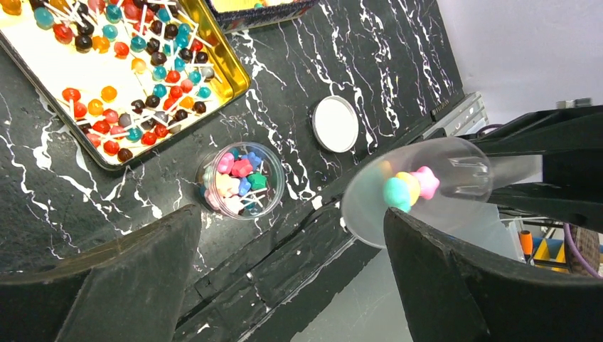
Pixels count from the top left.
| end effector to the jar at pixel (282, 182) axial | 13.5 centimetres |
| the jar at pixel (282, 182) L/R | left |
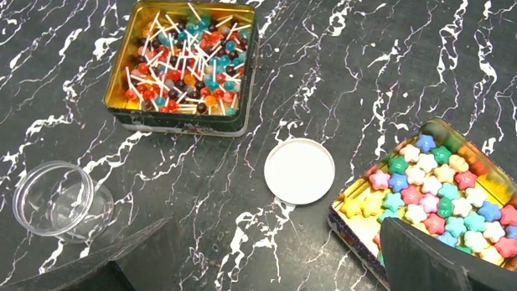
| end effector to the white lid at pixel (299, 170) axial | 21.5 centimetres |
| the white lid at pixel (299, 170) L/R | right |
